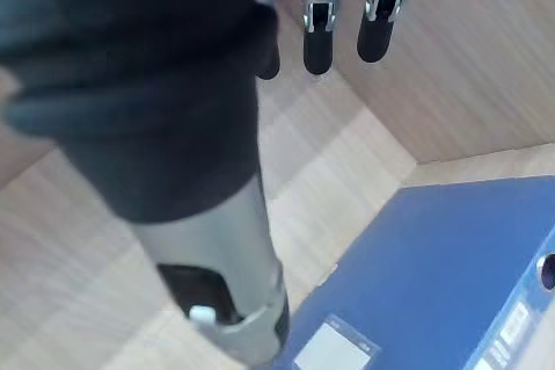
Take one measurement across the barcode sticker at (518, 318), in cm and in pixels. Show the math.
Actual size ≈ 2.6 cm
Edge pixels: (506, 343), (525, 305)
Size in the image = √((525 − 506)² + (343 − 305)²) = 42 px
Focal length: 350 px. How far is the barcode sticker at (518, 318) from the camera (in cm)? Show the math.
Distance = focal length × actual size ÷ size in the image = 350 × 2.6 ÷ 42 = 21.7 cm
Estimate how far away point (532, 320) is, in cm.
21.5
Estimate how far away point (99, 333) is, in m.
0.405
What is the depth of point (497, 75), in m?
0.348
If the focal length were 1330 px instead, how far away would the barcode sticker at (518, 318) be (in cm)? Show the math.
Distance = focal length × actual size ÷ size in the image = 1330 × 2.6 ÷ 42 = 82.3 cm
